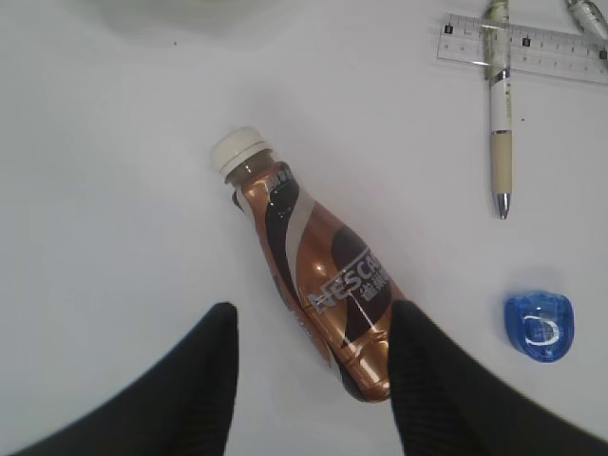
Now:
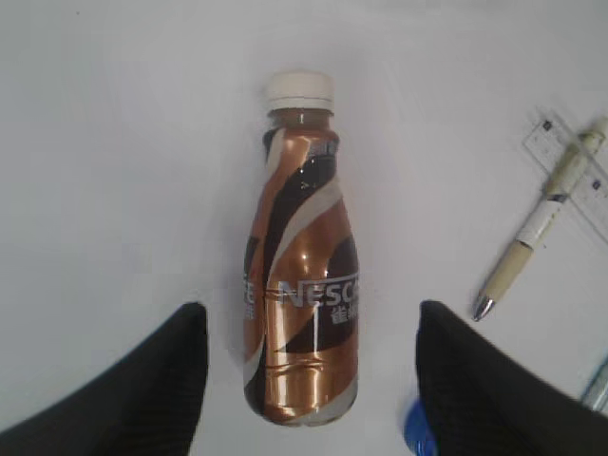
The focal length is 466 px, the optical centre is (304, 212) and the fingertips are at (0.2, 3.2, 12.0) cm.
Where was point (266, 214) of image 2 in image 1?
[269, 252]
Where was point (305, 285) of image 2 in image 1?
[327, 287]
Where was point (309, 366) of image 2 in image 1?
[376, 340]
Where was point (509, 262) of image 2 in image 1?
[498, 154]
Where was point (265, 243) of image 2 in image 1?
[281, 275]
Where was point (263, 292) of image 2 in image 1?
[303, 311]
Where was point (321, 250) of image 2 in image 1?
[323, 253]
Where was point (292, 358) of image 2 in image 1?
[358, 344]
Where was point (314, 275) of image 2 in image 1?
[331, 274]
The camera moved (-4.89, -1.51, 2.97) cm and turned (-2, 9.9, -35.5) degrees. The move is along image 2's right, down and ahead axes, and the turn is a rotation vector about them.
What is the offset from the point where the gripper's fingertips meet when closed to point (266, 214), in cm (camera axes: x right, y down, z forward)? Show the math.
Same point in image 1: (269, 252)
Lens distortion: small
Without the rotation = (269, 252) rotated by (2, -9.9, 35.5) degrees = (179, 184)
Disparity in x = 179 - 266 = -87 px
Pixels from centre = 179 - 304 = -125 px
Depth = (focal length × move right - pixels from centre × move ahead) / disparity = (466 × (-4.89) - (-125) × 2.97) / (-87) = (-2278.74 - (-371.25)) / (-87) = -1907.49 / (-87) = 21.9 cm
Right of the camera = (x - centre x) × depth / focal length = (266 - 304) × 21.9 / 466 = -1.8 cm
Down from the camera = (y - centre y) × depth / focal length = (214 - 212) × 21.9 / 466 = 0.1 cm
From the fingertips = (right, down, depth) - fingertips = (-1.8, 0.1, 21.9) - (0.2, 3.2, 12.0) = (-2.0, -3.1, 9.9) cm
Between the fingers? no
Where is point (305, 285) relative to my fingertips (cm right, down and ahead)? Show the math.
Same point in image 1: (327, 287)
Lens distortion: small
Without the rotation = (327, 287) rotated by (2, -9.9, 35.5) degrees = (208, 247)
Disparity in x = 208 - 305 = -97 px
Pixels from centre = 208 - 304 = -96 px
Depth = (focal length × move right - pixels from centre × move ahead) / disparity = (466 × (-4.89) - (-96) × 2.97) / (-97) = (-2278.74 - (-285.12)) / (-97) = -1993.62 / (-97) = 20.6 cm
Right of the camera = (x - centre x) × depth / focal length = (305 - 304) × 20.6 / 466 = 0.0 cm
Down from the camera = (y - centre y) × depth / focal length = (285 - 212) × 20.6 / 466 = 3.2 cm
From the fingertips = (right, down, depth) - fingertips = (0.0, 3.2, 20.6) - (0.2, 3.2, 12.0) = (-0.2, 0.0, 8.6) cm
Between the fingers? no
